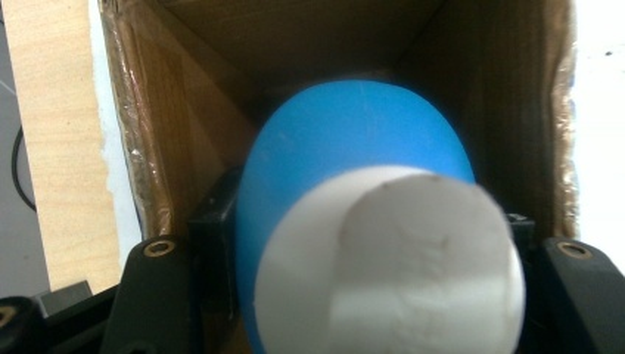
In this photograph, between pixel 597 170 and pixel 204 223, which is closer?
pixel 204 223

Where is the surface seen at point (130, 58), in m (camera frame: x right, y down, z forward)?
(-0.044, -0.029, 0.077)

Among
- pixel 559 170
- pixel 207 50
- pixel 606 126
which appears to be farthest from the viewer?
pixel 606 126

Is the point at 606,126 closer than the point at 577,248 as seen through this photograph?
No

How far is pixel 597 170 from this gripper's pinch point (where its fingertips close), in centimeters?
22.1

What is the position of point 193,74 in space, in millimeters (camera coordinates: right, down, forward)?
(-37, -32, 100)

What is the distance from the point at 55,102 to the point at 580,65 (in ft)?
1.32

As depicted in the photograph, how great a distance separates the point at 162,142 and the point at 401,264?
6.8 cm

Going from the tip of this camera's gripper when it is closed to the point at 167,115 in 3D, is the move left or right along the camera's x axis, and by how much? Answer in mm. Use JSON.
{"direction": "left", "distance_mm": 51}

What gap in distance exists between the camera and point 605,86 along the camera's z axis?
0.22 m

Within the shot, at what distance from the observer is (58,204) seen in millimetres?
271

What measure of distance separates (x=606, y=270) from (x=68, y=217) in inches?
13.34

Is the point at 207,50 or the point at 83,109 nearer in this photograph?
the point at 207,50

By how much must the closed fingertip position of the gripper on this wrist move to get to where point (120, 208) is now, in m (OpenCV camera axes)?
(-0.164, 0.018, 0.142)

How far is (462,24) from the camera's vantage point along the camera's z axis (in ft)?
0.31

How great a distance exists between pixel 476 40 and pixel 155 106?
0.293ft

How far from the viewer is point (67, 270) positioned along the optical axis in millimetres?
275

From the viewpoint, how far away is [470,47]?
9.1 cm

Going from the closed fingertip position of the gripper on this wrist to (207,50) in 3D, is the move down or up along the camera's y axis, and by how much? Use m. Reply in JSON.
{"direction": "up", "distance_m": 0.049}

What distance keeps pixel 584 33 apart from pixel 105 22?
0.28 meters

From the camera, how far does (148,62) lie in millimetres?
83

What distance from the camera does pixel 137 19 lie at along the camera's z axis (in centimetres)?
7.9

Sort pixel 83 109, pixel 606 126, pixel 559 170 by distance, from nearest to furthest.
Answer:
1. pixel 559 170
2. pixel 606 126
3. pixel 83 109

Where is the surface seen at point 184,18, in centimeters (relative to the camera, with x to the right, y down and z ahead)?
(-3.5, -4.3, 8.7)

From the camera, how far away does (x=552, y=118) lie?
0.213 ft

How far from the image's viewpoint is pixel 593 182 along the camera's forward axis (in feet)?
0.74
